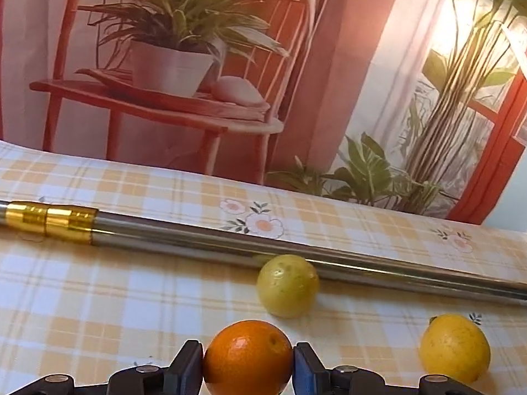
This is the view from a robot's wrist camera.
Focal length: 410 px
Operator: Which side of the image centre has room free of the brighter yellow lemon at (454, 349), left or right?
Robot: Left
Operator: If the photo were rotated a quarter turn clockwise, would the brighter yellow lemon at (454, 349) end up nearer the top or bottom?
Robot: Bottom
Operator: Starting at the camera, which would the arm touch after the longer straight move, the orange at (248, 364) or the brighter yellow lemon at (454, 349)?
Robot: The brighter yellow lemon
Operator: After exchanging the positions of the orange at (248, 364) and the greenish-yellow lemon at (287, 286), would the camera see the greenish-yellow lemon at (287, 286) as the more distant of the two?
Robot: No
